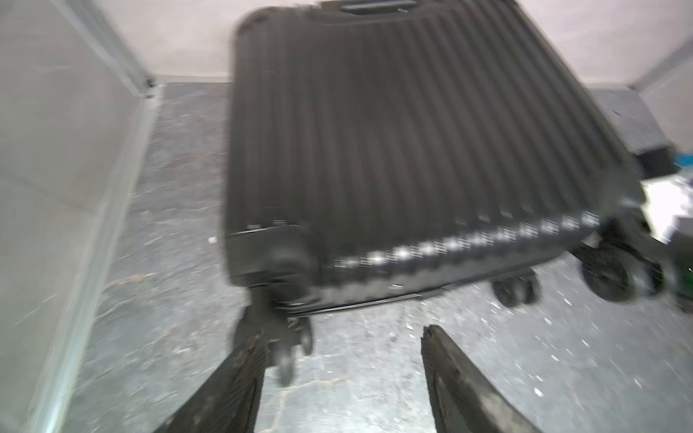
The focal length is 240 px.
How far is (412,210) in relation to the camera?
0.664ft

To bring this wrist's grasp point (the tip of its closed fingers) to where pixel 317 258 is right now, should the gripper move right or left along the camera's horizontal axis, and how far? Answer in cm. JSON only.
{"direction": "left", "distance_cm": 2.1}

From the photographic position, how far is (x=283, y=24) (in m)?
0.29

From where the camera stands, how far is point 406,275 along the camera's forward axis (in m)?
0.20

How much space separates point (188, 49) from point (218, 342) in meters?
0.52

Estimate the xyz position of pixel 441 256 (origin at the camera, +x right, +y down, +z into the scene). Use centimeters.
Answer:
(7.8, 3.5, 19.6)

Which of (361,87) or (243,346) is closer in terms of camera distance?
(243,346)

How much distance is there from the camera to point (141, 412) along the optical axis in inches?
12.49

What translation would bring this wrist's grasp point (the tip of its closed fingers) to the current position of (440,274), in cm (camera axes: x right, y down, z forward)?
(8.3, 0.2, 11.7)

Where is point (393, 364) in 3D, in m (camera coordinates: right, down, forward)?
(0.070, 0.210, 0.352)

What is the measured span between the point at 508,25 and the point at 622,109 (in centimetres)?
51.4

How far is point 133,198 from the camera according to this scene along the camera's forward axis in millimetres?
423

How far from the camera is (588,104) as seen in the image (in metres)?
0.26

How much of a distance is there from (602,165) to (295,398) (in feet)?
1.41

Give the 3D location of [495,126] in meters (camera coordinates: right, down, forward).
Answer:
(0.148, -0.077, 0.239)

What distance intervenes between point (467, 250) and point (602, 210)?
13.1cm

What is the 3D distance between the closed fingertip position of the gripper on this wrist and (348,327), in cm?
29.5

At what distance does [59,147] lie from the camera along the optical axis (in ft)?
1.27

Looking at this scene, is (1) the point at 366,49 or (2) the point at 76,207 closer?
(1) the point at 366,49

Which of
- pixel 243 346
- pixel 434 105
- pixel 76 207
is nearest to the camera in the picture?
pixel 243 346

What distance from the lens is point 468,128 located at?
23.7 cm

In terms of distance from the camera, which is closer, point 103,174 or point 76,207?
point 76,207

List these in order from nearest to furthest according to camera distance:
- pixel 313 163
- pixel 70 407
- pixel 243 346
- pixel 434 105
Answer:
pixel 243 346
pixel 313 163
pixel 434 105
pixel 70 407

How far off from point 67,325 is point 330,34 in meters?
0.55

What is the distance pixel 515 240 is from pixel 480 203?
1.57 inches

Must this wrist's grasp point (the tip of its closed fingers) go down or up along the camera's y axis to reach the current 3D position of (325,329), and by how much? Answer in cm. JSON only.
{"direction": "down", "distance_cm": 11.8}

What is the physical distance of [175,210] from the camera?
419mm
